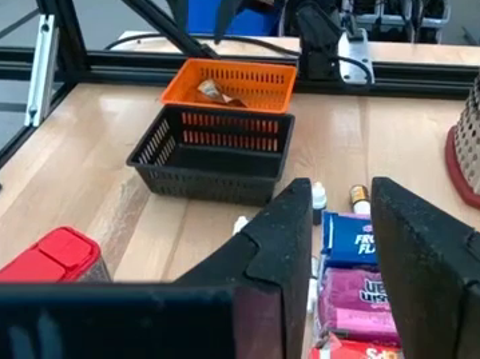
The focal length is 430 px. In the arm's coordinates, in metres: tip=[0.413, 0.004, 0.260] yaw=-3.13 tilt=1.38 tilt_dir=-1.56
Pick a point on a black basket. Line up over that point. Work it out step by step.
Black basket: pixel (207, 156)
Going straight down, the gripper lands: below the picture
Error right in the picture ≈ -0.115 m
Error up in the picture ≈ 0.334 m
Picture right, in the arm's axes = (cos(yaw), sin(yaw)) = (cos(-3.13), sin(-3.13)) = (-1.000, -0.012)
Picture up, in the arm's axes = (-sin(yaw), cos(yaw)) = (0.012, -1.000)
Move = error right * picture right + error up * picture up = -0.115 * (-1.000, -0.012) + 0.334 * (0.012, -1.000) = (0.119, -0.333) m
Target = tip + move = (0.413, 0.004) + (0.119, -0.333) = (0.532, -0.329) m
Length of the move = sqrt(0.119^2 + (-0.333)^2) = 0.354 m
Lined up before the move (within 0.02 m)? 0.354 >= 0.02, so no
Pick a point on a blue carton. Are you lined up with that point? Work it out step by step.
Blue carton: pixel (346, 231)
Going straight down, the gripper lands: below the picture
Error right in the picture ≈ 0.022 m
Error up in the picture ≈ 0.111 m
Picture right, in the arm's axes = (cos(yaw), sin(yaw)) = (cos(-3.13), sin(-3.13)) = (-1.000, -0.012)
Picture up, in the arm's axes = (-sin(yaw), cos(yaw)) = (0.012, -1.000)
Move = error right * picture right + error up * picture up = 0.022 * (-1.000, -0.012) + 0.111 * (0.012, -1.000) = (-0.021, -0.111) m
Target = tip + move = (0.413, 0.004) + (-0.021, -0.111) = (0.392, -0.107) m
Length of the move = sqrt((-0.021)^2 + (-0.111)^2) = 0.113 m
Lined up (within 0.02 m)? 0.113 >= 0.02, so no
